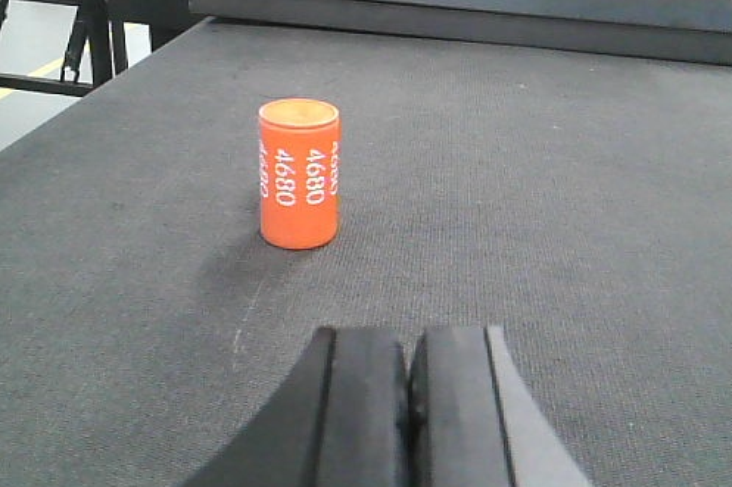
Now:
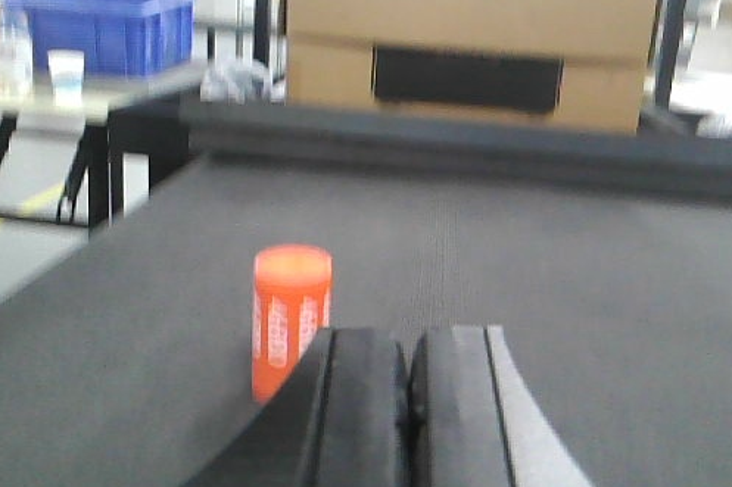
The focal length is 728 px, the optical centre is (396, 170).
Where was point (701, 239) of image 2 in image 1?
[718, 102]
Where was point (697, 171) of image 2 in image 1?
[717, 35]
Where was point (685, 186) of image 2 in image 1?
[703, 51]
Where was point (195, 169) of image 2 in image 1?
[196, 32]
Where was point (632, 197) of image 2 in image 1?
[648, 63]
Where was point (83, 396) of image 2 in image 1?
[90, 238]
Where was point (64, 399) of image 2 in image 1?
[71, 240]
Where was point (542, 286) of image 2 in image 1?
[553, 144]
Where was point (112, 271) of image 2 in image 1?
[115, 125]
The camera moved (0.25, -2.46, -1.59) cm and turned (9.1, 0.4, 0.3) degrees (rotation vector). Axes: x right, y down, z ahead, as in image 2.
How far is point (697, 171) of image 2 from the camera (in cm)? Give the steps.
Match in image 1: (717, 35)
Lens distortion: small
Corrected for the turn = (717, 35) rotated by (-9.1, -0.4, -0.3) degrees = (705, 151)
Shift in y = 151 - 171 = -20 px
Pixels from centre = 151 - 170 = -19 px
Depth = (focal length * move down - pixels from centre * move ahead) / shift = (728 * (-2.46) - (-19) * (-1.59)) / (-20) = (-1790.88 - 30.21) / (-20) = -1821.09 / (-20) = 91.1 cm
